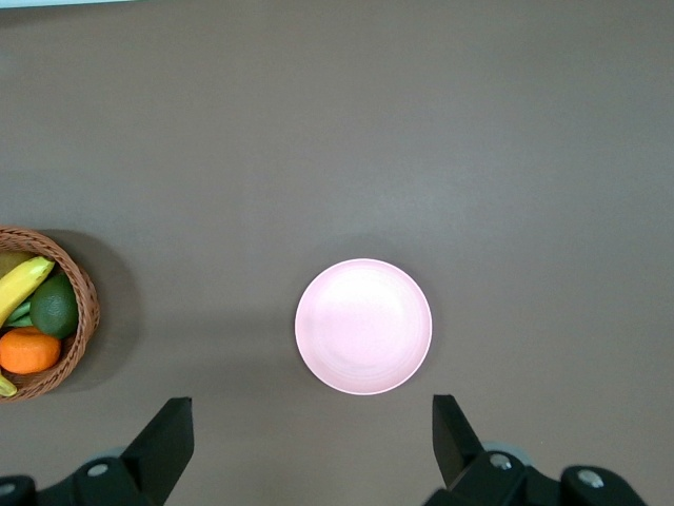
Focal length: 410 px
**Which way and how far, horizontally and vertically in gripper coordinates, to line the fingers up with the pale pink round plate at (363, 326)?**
right: 5.1 centimetres / down: 9.6 centimetres

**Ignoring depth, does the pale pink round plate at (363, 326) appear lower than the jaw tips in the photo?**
no

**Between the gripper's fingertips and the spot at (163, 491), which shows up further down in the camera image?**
the spot at (163, 491)

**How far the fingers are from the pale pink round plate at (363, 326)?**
44.4 centimetres

